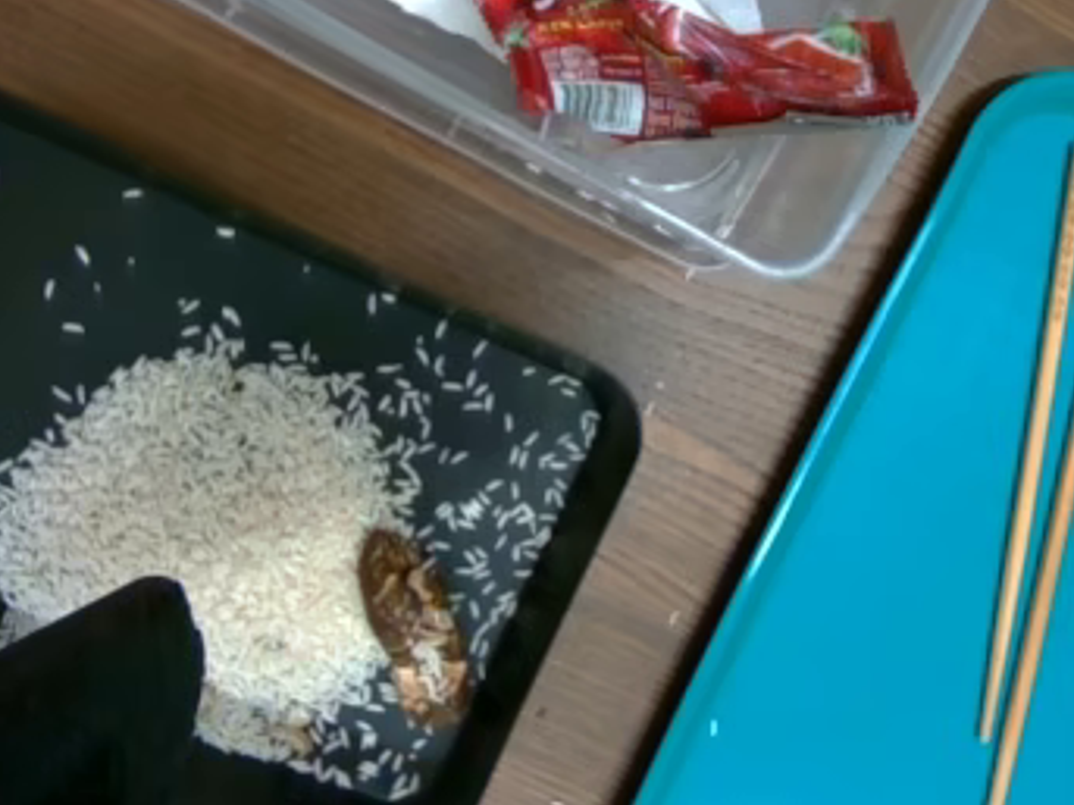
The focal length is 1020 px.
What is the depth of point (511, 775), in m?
0.371
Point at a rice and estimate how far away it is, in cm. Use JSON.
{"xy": [208, 480], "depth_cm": 34.7}
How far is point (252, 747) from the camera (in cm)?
35.1
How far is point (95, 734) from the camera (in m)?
0.079
